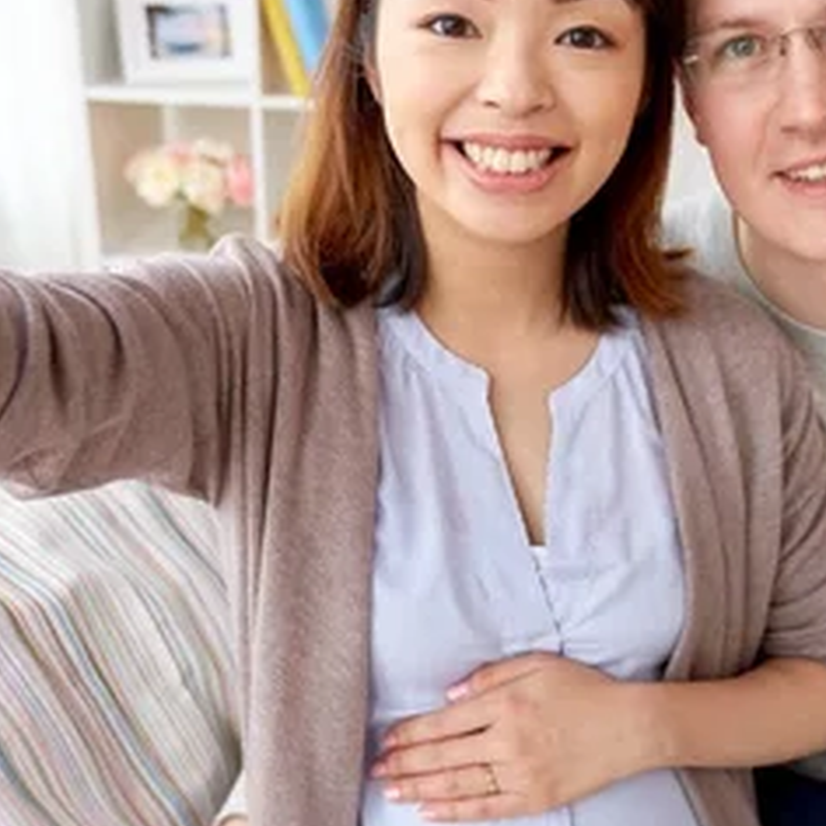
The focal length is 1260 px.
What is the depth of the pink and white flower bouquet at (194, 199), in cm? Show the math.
Edges: (134, 154), (213, 242)
Physical size ≈ 24.7 cm
Apparent size = √((213 − 134)² + (242 − 154)²) = 118 px
Depth = focal length × physical size ÷ apparent size = 1260 × 24.7 ÷ 118 = 263.7 cm
